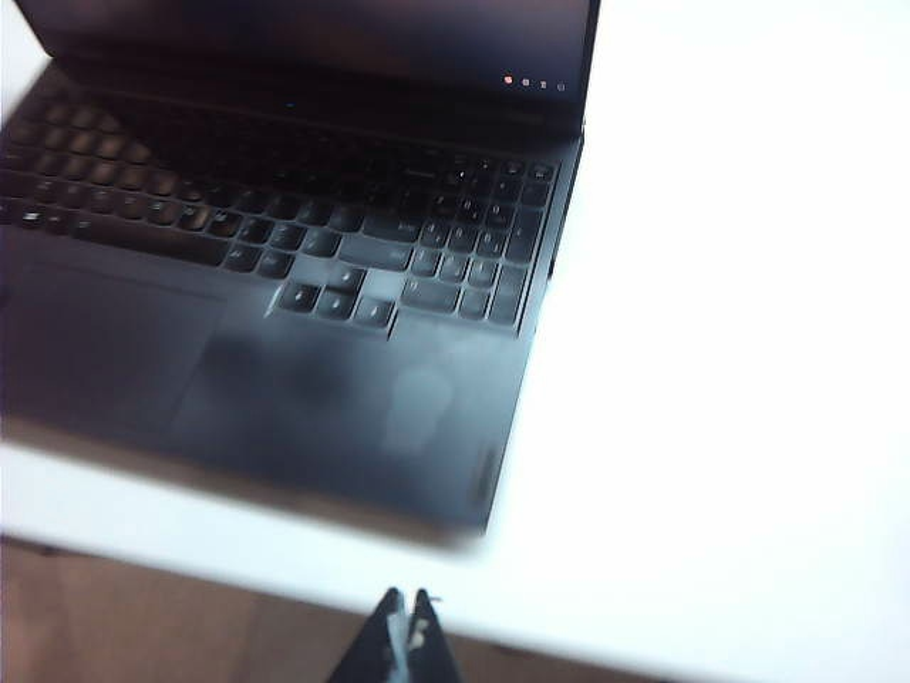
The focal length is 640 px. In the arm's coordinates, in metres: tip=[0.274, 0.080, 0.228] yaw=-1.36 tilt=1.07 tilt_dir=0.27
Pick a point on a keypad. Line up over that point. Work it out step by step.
Keypad: pixel (425, 255)
Going straight down, the gripper lands at: (498, 666)
Gap right in the picture ≈ -0.034 m
Gap up in the picture ≈ 0.193 m
Picture right, in the arm's axes = (cos(yaw), sin(yaw)) = (cos(-1.36), sin(-1.36)) = (0.209, -0.978)
Picture up, in the arm's axes = (-sin(yaw), cos(yaw)) = (0.978, 0.209)
Move = gap right * picture right + gap up * picture up = -0.034 * (0.209, -0.978) + 0.193 * (0.978, 0.209) = (0.182, 0.074) m
New position = tip + move = (0.274, 0.080) + (0.182, 0.074) = (0.456, 0.154) m
Distance to move = sqrt(0.182^2 + 0.074^2) = 0.196 m
Lined up already (within 0.02 m)? 0.196 >= 0.02, so no
